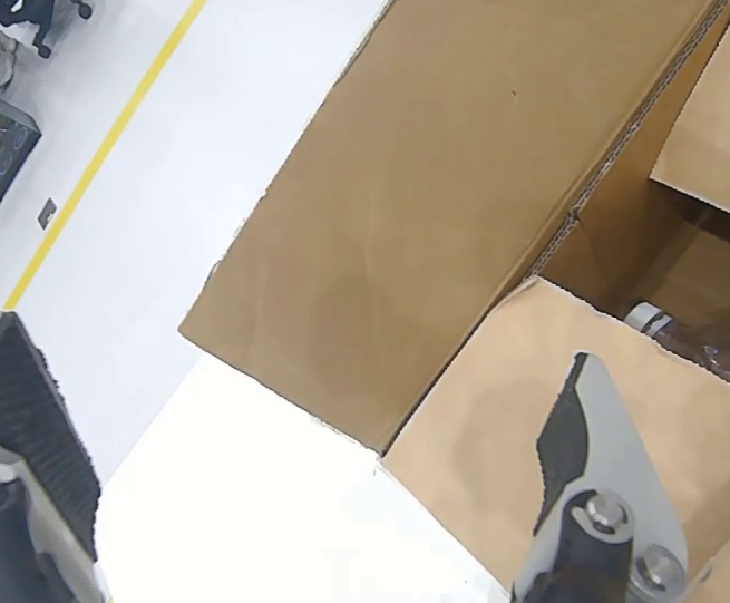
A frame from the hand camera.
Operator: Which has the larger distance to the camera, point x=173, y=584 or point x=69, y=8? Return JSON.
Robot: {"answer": "point x=69, y=8"}
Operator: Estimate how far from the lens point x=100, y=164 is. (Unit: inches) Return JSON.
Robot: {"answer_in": 77.6}
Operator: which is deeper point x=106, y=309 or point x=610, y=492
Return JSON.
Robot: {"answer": "point x=106, y=309"}
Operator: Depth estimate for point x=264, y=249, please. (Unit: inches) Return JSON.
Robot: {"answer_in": 9.6}
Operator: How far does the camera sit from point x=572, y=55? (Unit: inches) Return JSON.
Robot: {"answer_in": 10.0}
